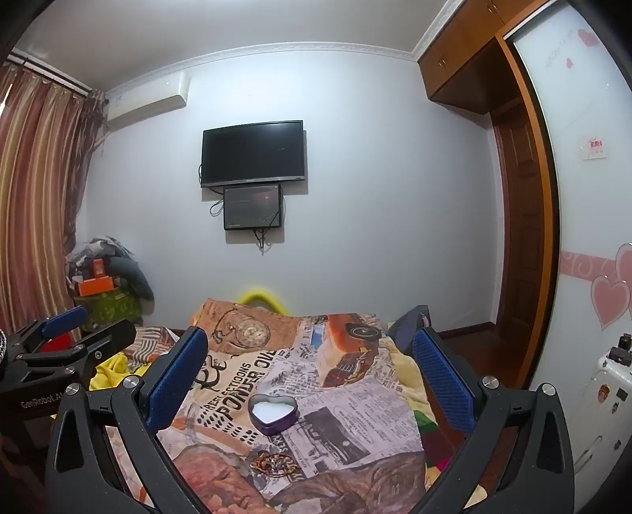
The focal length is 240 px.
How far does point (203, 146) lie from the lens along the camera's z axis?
1.493 meters

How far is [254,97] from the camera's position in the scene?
152.1 cm

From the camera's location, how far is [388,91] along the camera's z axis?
5.035 feet

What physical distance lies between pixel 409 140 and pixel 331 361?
5.478ft

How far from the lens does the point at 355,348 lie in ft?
2.606

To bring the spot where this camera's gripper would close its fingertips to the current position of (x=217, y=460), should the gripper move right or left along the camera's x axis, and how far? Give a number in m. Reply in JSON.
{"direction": "left", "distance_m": 0.140}

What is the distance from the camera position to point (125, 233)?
5.268ft

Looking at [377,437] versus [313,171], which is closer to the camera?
[377,437]

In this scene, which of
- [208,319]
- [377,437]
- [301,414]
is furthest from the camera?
[208,319]

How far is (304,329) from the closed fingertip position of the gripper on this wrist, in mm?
919

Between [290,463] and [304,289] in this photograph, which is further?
[304,289]

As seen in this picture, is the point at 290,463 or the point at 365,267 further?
the point at 365,267

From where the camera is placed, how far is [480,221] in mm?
1679

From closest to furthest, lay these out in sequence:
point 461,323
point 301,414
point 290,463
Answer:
point 290,463 < point 301,414 < point 461,323

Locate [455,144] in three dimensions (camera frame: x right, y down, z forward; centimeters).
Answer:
(122.9, -97.2, 159.6)

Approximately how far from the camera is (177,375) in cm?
8.3

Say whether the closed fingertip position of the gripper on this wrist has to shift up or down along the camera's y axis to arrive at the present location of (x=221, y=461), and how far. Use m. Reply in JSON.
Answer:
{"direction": "down", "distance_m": 0.270}

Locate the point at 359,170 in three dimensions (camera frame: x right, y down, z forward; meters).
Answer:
(0.361, -0.642, 1.612)

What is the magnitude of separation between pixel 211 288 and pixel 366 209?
1.252 metres

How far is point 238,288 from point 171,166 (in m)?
1.085

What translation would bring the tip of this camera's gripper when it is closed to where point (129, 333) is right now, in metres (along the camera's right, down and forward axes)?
(-0.118, 0.011, -0.006)

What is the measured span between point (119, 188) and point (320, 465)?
2283 millimetres

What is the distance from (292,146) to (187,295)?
1.330 metres

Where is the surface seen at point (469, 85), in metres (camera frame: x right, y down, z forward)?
(1.201, -1.303, 1.146)

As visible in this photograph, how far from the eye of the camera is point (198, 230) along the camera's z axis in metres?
1.636

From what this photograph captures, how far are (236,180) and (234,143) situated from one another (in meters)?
0.274

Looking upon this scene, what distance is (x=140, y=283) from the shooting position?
153.5cm
